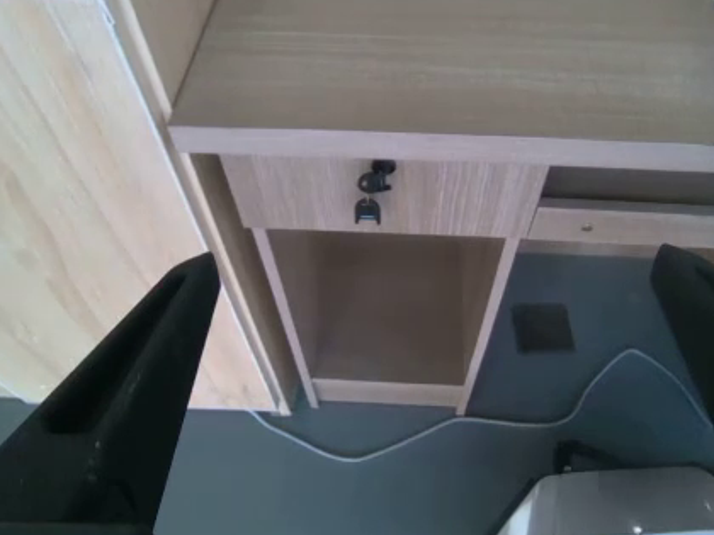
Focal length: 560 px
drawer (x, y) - (386,199)
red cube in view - 0
